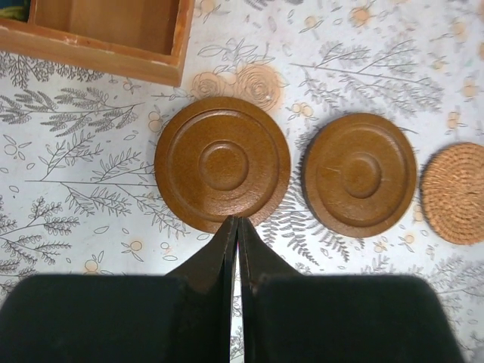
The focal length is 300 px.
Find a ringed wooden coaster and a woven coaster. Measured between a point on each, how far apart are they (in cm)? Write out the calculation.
Ringed wooden coaster: pixel (222, 160), depth ≈ 23.7 cm
Woven coaster: pixel (452, 179), depth ≈ 28.0 cm
Difference across the image ≈ 21.8 cm
Depth difference = 28.0 - 23.7 = 4.3 cm
Total distance = √(difference across the image² + depth difference²) = √(21.8² + 4.3²) = 22.2 cm
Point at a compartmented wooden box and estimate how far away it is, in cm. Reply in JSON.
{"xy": [130, 38], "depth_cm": 22.3}
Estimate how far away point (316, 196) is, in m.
0.25
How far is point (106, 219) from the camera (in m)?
0.23
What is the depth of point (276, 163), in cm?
24.1
